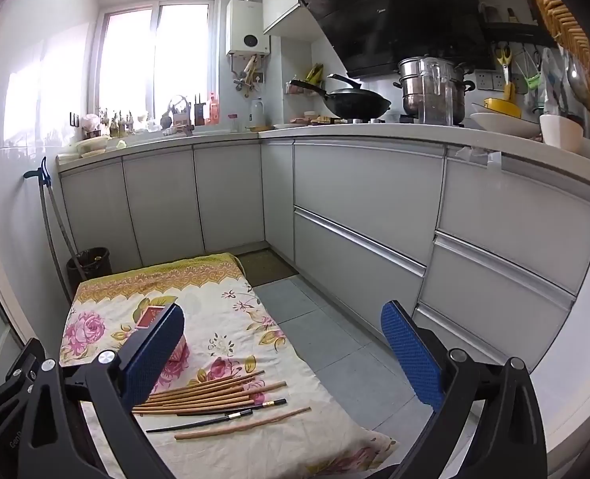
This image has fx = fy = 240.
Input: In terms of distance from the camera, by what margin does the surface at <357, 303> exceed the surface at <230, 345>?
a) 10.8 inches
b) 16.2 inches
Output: b)
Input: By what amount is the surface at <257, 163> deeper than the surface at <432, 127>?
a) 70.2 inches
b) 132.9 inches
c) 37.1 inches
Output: c)
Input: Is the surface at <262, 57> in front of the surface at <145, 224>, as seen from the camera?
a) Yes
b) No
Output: b)
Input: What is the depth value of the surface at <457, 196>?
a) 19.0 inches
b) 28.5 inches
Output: a)
